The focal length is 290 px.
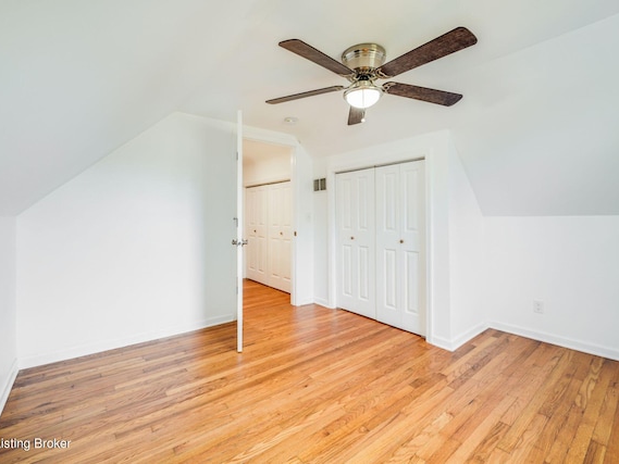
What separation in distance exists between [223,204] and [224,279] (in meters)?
0.84

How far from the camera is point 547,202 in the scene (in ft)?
8.90

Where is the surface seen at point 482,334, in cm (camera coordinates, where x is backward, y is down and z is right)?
(-304, 105, 176)

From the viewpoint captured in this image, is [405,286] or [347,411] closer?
[347,411]

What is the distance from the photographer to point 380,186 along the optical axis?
326 centimetres

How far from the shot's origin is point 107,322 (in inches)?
99.5

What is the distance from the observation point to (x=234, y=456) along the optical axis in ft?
4.72

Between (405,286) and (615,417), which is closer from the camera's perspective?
(615,417)

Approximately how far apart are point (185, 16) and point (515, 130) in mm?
2468

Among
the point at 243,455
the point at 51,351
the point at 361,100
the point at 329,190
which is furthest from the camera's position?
the point at 329,190

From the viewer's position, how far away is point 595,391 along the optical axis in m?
2.06

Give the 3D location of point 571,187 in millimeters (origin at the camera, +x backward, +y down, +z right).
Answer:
(-2497, -372, 2176)

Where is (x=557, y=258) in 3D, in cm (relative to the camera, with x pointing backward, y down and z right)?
(-279, 24, 231)

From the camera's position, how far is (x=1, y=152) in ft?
3.33

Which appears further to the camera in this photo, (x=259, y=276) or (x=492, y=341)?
(x=259, y=276)

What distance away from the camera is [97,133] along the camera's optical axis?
1.59m

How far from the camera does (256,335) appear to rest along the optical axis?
9.59ft

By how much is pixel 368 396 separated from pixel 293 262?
86.1 inches

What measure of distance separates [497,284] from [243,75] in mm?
3193

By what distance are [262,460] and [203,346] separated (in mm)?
1437

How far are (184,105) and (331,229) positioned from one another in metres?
2.17

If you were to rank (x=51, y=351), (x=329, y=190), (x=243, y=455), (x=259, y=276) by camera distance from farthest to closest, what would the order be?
(x=259, y=276) > (x=329, y=190) > (x=51, y=351) > (x=243, y=455)

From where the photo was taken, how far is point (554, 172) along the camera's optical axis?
2475mm
